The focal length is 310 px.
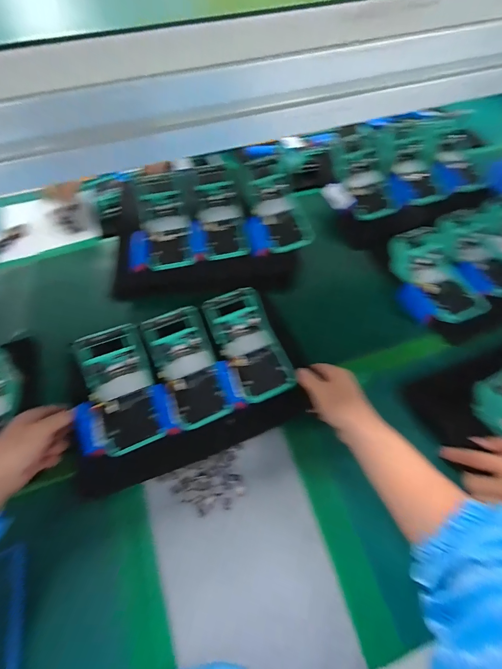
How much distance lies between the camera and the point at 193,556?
358 mm

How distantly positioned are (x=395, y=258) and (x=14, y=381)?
65.2cm

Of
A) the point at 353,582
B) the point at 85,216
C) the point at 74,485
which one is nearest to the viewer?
the point at 353,582

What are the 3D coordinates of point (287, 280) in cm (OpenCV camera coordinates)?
(6.8, -10.1, 57.9)

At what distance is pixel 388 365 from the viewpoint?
1.586 feet

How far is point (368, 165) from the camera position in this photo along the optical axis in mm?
644

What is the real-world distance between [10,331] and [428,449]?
0.726 meters

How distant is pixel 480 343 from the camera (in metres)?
0.495

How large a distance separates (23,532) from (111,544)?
113mm

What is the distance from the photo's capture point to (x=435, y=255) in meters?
0.557

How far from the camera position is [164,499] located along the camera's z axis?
0.391 metres

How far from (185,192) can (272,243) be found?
18.4cm

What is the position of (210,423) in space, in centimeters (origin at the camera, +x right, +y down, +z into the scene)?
(-5.5, 12.2, 42.1)

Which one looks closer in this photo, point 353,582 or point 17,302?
point 353,582

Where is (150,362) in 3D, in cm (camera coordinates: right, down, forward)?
(-15.0, 4.1, 45.9)

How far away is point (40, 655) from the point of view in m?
0.311

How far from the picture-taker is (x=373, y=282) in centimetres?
57.1

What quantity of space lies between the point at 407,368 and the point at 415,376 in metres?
0.016

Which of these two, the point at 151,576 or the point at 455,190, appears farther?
the point at 455,190

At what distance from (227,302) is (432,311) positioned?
339mm

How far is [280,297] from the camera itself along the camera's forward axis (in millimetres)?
567

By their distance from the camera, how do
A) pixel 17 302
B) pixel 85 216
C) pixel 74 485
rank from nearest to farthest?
pixel 74 485
pixel 17 302
pixel 85 216
